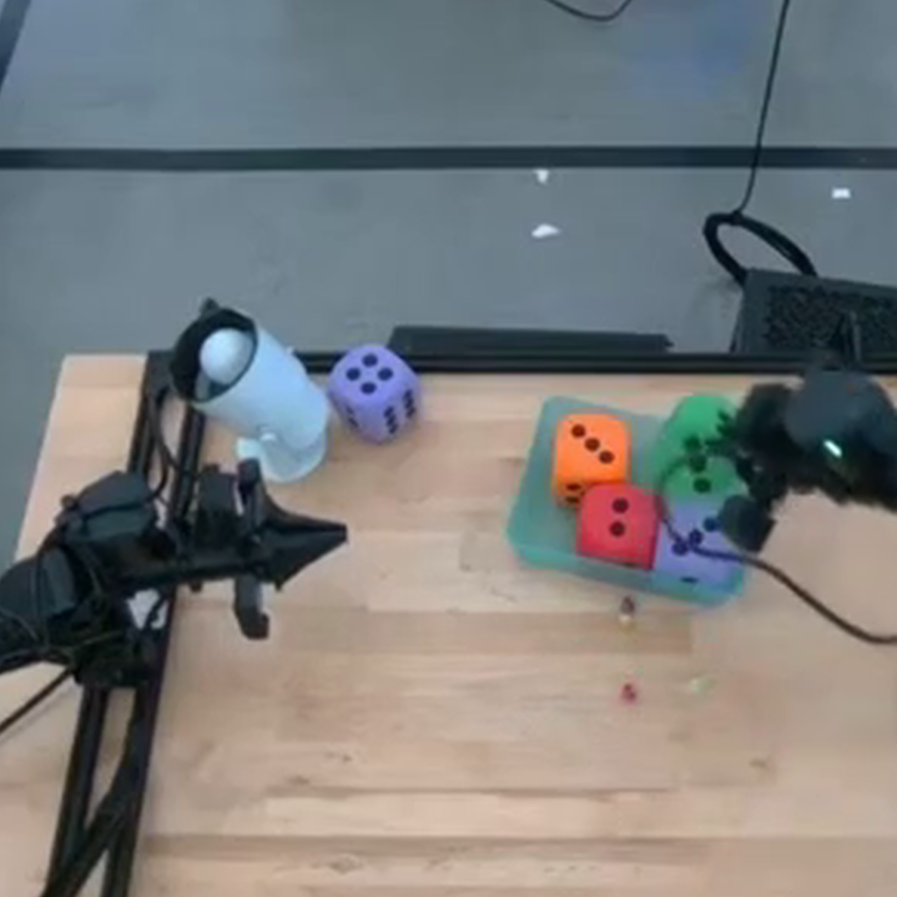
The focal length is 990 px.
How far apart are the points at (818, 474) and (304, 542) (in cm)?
45.4
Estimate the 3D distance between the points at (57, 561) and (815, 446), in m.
0.653
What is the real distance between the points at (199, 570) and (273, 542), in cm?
7.1
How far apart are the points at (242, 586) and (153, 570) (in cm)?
9.4
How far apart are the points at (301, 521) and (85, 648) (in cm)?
23.1
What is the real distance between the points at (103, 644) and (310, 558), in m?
0.210
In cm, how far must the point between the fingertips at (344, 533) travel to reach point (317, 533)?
2.6
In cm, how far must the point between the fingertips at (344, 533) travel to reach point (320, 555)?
3.0
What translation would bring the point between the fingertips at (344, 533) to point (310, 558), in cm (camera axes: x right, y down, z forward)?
-2.9, 2.3, -1.0
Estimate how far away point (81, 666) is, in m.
0.936
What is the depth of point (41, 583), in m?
0.850
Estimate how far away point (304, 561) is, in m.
0.912
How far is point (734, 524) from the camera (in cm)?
79.7
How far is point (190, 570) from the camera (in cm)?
87.9
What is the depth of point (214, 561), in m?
0.879
